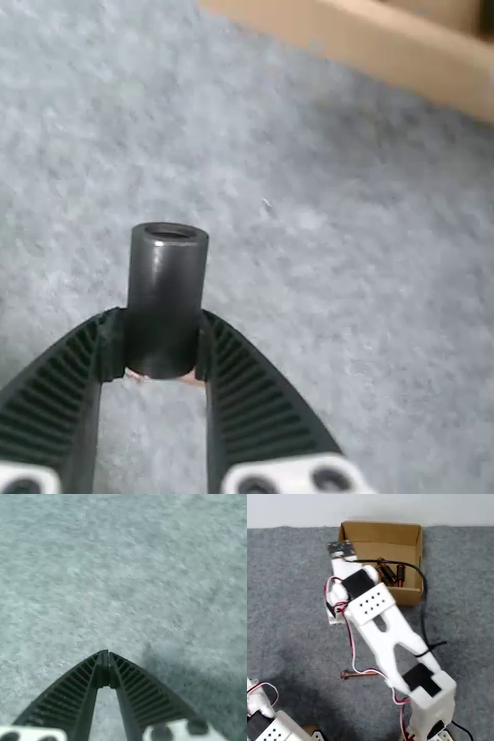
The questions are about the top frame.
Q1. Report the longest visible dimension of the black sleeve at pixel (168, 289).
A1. approx. 0.043m

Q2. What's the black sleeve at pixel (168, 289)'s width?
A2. approx. 0.019m

